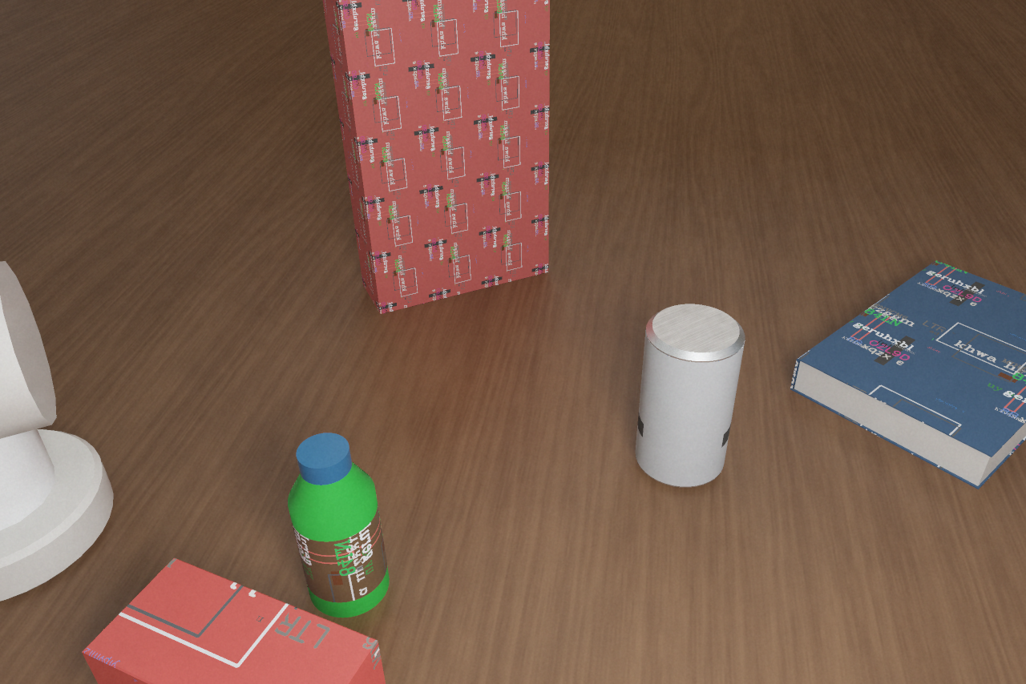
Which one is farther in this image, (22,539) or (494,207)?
(494,207)

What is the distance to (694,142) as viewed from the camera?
114.3cm

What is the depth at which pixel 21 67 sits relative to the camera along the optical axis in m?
1.46

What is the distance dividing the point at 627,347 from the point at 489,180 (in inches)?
7.82

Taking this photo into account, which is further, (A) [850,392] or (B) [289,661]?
(A) [850,392]

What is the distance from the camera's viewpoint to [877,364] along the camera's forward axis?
68.8 cm

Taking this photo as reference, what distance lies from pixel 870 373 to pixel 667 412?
201mm

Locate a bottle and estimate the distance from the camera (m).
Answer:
(337, 529), 0.495 m

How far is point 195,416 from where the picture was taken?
70.3 cm

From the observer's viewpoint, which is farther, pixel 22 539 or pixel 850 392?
pixel 850 392

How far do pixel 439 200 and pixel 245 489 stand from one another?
1.013 ft

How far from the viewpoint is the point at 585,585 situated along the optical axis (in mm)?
557

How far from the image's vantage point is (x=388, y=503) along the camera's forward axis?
0.62 m

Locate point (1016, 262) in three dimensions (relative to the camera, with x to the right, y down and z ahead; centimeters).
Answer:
(51.4, -8.1, 87.7)

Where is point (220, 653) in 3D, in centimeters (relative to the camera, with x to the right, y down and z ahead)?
(-14.6, 15.6, 42.9)

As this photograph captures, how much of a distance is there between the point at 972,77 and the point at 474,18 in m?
0.98

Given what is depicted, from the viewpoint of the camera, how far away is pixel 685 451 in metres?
0.60

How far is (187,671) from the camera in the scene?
421mm

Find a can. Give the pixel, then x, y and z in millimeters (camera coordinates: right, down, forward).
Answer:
(688,393), at (116, 34, 571)
